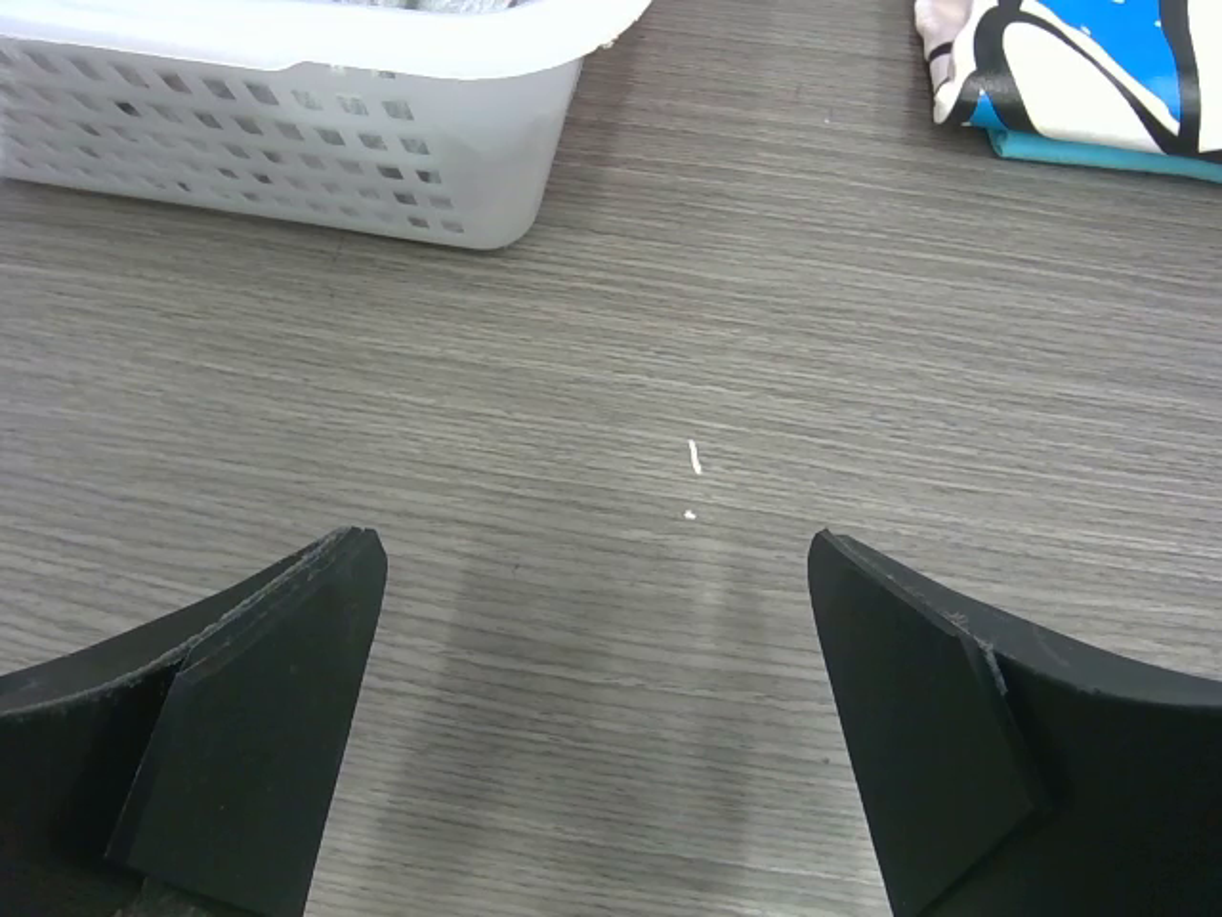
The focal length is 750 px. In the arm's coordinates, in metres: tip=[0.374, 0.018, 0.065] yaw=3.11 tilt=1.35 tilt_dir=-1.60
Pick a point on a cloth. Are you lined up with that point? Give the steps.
Cloth: at (1121, 75)
Going straight down, the gripper lands at: (595, 620)
Error right in the image ≈ 0.162 m
Error up in the image ≈ 0.160 m
Image right, in the arm's axes = (cos(yaw), sin(yaw)) = (cos(3.11), sin(3.11)) = (-1.000, 0.032)
Image up, in the arm's axes = (-sin(yaw), cos(yaw)) = (-0.032, -1.000)
Move = error right × image right + error up × image up = 0.162 × (-1.000, 0.032) + 0.160 × (-0.032, -1.000) = (-0.167, -0.155) m
New position = tip + move = (0.374, 0.018) + (-0.167, -0.155) = (0.207, -0.137) m
Length of the move = √((-0.167)² + (-0.155)²) = 0.228 m
Lined up (within 0.02 m)? 0.228 ≥ 0.02, so no
